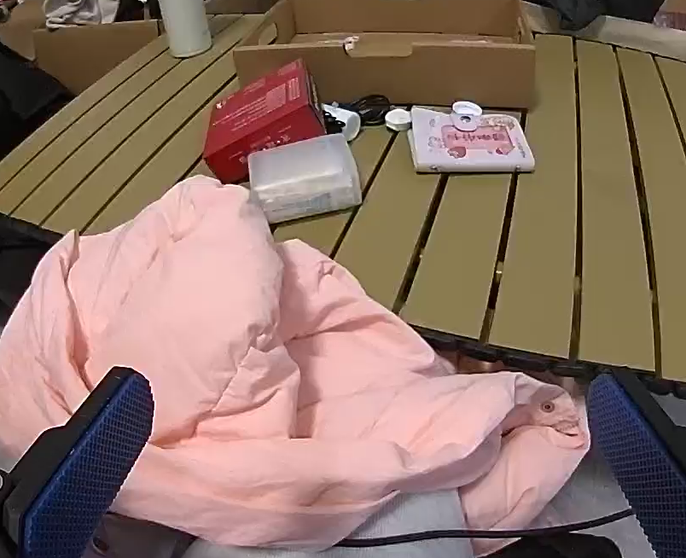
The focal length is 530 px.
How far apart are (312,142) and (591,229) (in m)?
0.235

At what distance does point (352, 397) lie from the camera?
0.278 m

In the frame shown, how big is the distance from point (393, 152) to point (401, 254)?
0.130m

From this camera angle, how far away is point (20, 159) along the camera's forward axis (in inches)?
21.30

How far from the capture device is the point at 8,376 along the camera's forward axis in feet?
0.976

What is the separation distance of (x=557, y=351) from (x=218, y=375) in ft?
0.674

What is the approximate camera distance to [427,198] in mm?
417

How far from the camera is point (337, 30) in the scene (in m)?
0.664

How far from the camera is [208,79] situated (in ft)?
2.028

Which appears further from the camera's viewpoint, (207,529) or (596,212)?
(596,212)

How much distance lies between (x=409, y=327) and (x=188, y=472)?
161 mm

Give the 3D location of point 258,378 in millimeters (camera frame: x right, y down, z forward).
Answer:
(-39, 46, 235)

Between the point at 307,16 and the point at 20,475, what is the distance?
27.71 inches

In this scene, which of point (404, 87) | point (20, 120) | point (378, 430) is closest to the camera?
point (378, 430)

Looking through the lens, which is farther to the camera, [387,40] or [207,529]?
[387,40]

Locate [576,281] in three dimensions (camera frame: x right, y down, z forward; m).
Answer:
(0.166, 0.005, 0.349)

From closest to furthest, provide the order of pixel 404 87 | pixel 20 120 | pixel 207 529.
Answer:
1. pixel 207 529
2. pixel 404 87
3. pixel 20 120

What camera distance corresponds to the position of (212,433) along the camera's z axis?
0.235 meters

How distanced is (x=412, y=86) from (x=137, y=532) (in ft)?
1.494

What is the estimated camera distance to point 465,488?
293 millimetres

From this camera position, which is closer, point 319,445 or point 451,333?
point 319,445

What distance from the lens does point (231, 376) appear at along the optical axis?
0.765 ft

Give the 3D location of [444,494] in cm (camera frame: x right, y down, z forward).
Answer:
(5.2, 11.6, 26.1)
